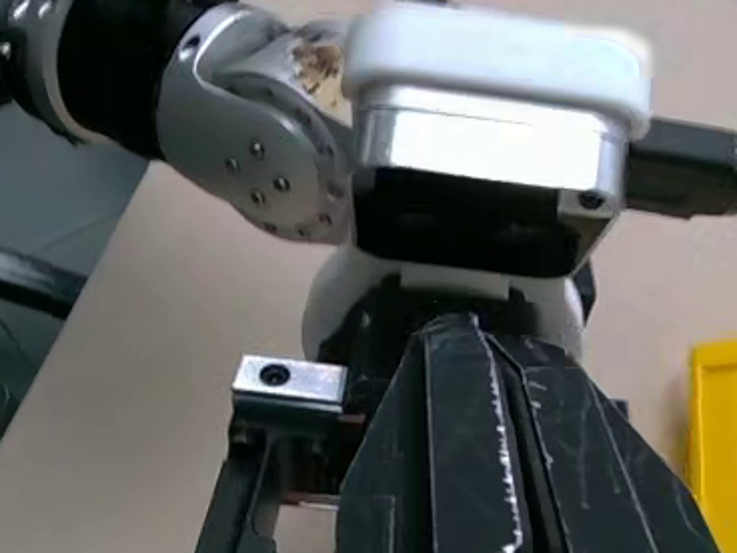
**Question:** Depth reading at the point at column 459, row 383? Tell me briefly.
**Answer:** 0.072 m.

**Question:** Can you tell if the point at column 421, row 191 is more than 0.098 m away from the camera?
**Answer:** yes

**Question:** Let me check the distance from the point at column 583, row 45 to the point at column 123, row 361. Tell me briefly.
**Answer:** Estimated: 0.243 m.

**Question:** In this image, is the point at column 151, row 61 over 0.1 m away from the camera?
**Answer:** yes

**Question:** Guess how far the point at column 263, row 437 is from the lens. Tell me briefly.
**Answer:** Roughly 0.136 m from the viewpoint.

